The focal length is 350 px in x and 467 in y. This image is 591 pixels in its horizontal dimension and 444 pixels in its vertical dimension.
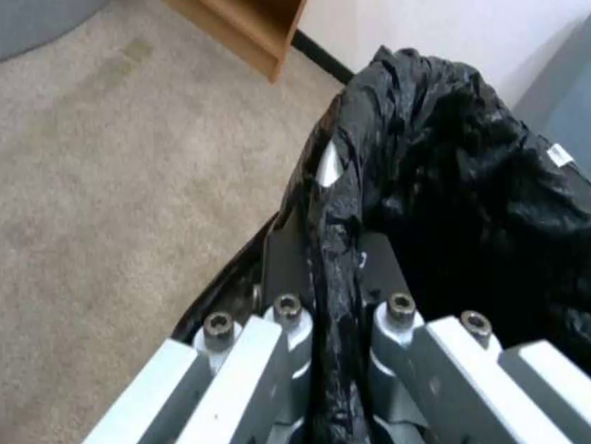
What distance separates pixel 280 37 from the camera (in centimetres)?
100.3

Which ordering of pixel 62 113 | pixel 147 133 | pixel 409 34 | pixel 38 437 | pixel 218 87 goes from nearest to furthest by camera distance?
pixel 38 437 < pixel 62 113 < pixel 147 133 < pixel 218 87 < pixel 409 34

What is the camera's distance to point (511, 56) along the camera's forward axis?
1.193 metres

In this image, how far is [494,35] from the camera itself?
117.2 cm

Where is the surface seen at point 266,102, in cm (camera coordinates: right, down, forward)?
(-7.6, -23.5, 89.8)

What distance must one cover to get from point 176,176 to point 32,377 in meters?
0.314

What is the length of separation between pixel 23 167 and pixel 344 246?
1.691 feet

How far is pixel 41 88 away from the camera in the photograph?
53.5 cm

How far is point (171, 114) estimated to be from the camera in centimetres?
67.0

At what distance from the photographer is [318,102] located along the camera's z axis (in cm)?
107.1

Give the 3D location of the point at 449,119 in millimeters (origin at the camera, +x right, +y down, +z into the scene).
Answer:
(78, -39, 175)

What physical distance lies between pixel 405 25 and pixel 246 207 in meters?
0.867

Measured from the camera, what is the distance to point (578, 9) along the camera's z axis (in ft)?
3.665

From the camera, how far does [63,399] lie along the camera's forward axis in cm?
33.6

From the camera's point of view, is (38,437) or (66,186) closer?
(38,437)

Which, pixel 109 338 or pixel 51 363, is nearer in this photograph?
pixel 51 363

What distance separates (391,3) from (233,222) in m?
0.895
